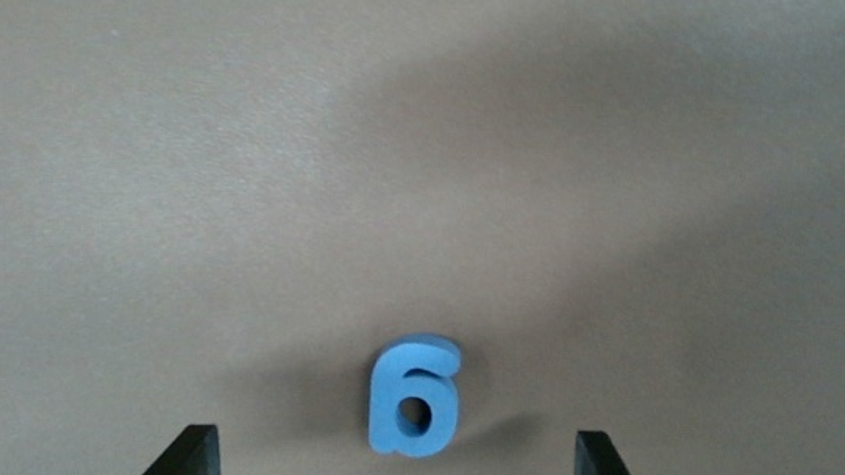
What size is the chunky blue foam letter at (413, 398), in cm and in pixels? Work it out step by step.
Physical span ≈ 3.4 cm
Edge pixels: (412, 457), (416, 335)
Apparent span = sqrt((416 - 412)^2 + (457 - 335)^2) = 122 px
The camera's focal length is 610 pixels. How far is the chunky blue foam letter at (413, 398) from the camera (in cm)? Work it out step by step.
Distance from the camera = focal length * physical span / apparent span = 610 * 3.4 / 122 = 17.0 cm
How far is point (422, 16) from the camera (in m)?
0.151
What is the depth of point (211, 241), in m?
0.165
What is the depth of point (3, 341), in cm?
17.5
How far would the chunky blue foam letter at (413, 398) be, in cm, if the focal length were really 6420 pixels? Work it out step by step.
Distance from the camera = focal length * physical span / apparent span = 6420 * 3.4 / 122 = 178.9 cm
